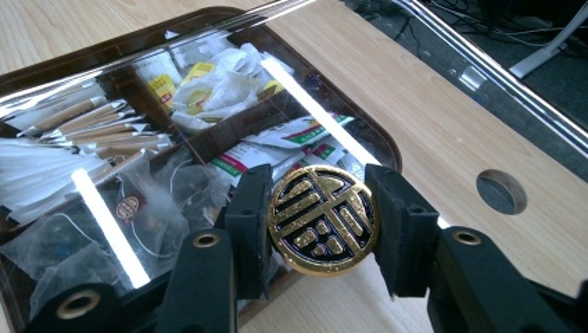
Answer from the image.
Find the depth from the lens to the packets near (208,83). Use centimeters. 25.8 centimeters
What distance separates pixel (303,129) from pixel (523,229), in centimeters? 22.3 centimeters
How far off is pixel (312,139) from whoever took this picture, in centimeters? 24.9 centimeters
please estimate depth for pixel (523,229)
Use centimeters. 27.6 centimeters
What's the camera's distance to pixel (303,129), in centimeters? 25.5 centimeters
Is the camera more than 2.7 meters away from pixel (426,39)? Nope
